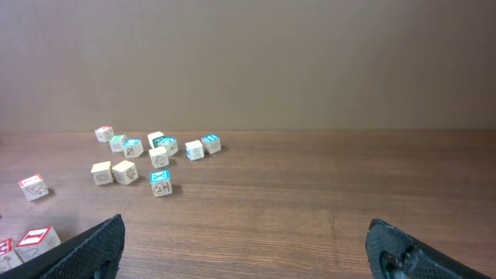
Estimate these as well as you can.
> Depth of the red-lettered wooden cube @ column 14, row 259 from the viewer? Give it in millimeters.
I'd say 298 mm.
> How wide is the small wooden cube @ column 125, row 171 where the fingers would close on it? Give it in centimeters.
Close to 4.2 cm.
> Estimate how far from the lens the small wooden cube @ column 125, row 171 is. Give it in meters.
Maybe 0.447 m.
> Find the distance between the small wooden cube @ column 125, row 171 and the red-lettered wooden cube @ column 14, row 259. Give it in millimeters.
It's about 182 mm.
